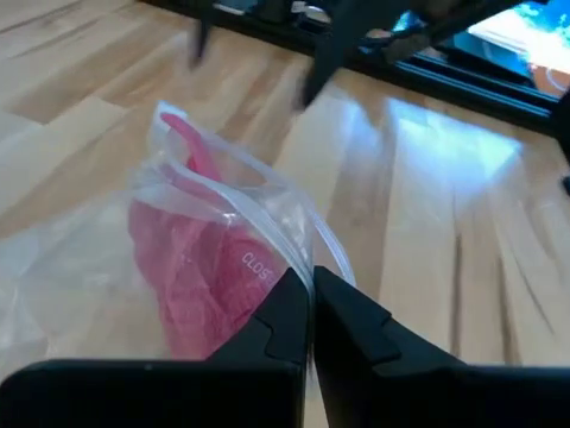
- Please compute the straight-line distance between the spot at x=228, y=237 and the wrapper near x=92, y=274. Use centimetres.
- About 12.3 centimetres apart.
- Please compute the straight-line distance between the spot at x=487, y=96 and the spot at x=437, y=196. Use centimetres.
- About 20.1 centimetres apart.
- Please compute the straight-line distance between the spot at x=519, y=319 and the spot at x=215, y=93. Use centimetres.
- About 31.0 centimetres apart.
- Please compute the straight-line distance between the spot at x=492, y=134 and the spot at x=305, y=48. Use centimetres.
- About 23.8 centimetres apart.
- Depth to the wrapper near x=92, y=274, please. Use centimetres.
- Somewhere near 20.6 centimetres.
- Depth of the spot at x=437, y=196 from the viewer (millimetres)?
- Maybe 336 millimetres.
